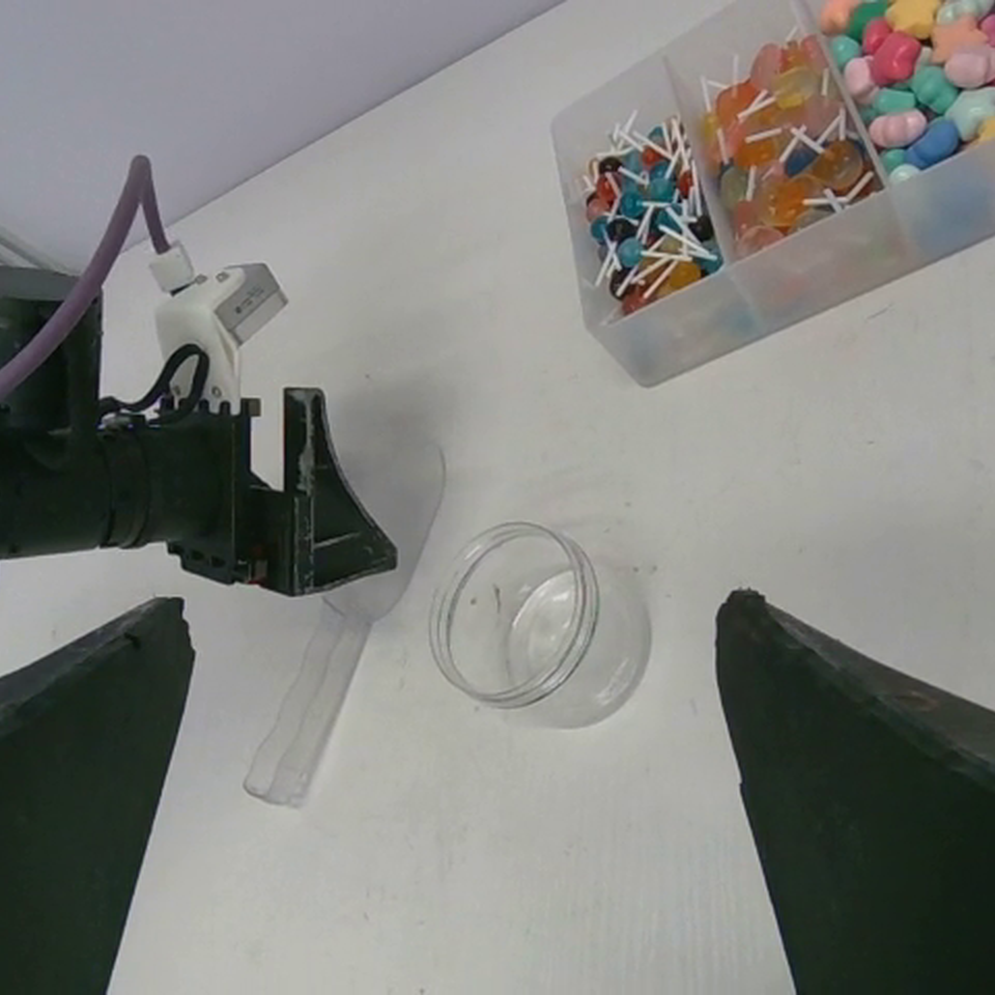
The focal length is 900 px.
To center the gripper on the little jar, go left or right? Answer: right
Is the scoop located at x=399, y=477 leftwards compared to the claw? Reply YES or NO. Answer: YES
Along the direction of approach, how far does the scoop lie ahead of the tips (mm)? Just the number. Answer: 290
